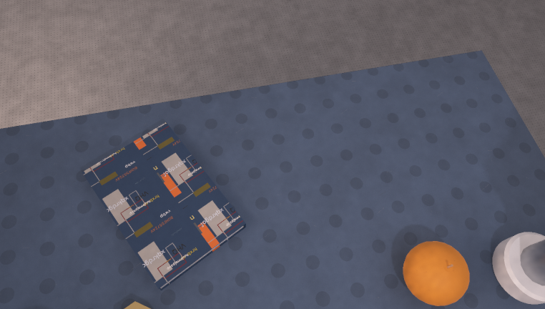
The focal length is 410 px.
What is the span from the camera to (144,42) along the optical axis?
1.782 m

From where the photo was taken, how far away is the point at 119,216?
51.6 cm

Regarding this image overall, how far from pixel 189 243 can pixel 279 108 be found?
0.243 meters

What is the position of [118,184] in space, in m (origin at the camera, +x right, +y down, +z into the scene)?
(-0.202, 0.040, 0.534)

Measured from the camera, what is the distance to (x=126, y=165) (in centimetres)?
54.7

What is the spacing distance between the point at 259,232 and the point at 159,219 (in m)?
0.129

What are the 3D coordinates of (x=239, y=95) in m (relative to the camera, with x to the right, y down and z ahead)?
(-0.052, -0.091, 0.627)

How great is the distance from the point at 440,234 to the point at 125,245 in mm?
415

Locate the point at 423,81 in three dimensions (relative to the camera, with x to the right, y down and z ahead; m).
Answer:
(0.246, -0.119, 0.659)

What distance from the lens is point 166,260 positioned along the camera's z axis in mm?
495

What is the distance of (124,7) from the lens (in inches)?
73.43

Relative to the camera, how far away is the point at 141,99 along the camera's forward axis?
165.2 cm

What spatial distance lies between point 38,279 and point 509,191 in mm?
637

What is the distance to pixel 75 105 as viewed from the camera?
162.2 centimetres

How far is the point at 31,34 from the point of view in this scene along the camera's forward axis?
1.766 meters

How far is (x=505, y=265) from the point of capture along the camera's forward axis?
50.0 cm

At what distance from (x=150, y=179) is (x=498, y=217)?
1.573 ft

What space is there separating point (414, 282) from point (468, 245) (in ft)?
0.405
